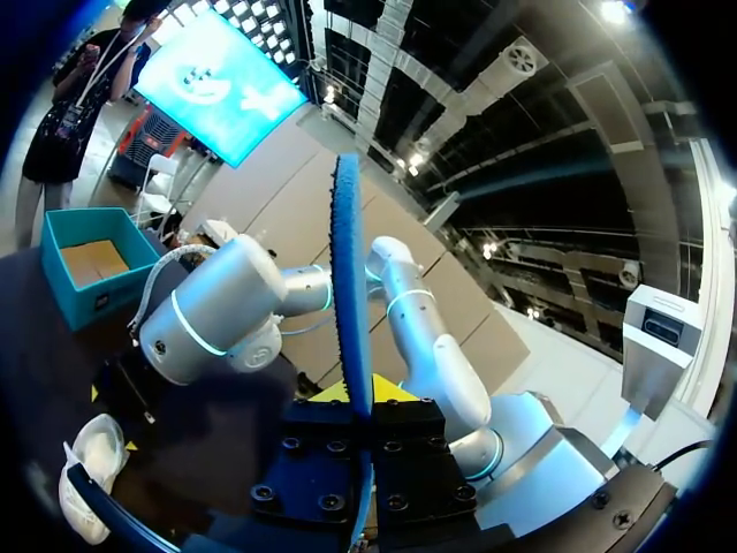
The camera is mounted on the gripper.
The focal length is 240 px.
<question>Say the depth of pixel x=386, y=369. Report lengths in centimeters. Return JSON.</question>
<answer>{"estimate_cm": 227.4}</answer>
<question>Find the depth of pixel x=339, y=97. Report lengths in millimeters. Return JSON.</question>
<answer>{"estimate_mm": 6225}</answer>
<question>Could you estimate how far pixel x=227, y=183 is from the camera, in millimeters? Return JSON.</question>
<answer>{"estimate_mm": 2136}</answer>
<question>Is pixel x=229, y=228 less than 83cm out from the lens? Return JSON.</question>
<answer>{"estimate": false}</answer>
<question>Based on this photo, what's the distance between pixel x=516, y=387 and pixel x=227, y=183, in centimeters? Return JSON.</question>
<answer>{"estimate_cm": 391.7}</answer>
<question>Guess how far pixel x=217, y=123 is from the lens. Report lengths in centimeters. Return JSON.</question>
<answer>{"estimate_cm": 99.8}</answer>
